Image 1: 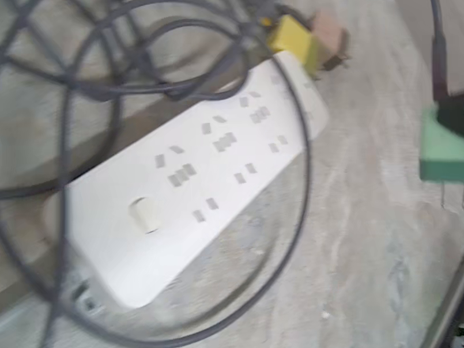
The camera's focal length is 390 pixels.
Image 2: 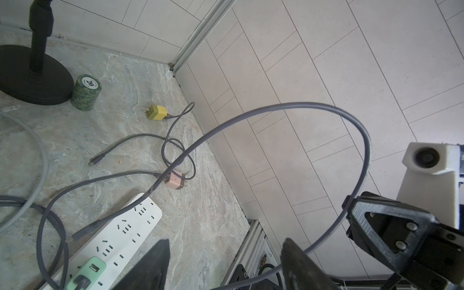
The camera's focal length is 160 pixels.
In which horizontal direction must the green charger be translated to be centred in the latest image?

right

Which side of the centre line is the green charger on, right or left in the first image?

right

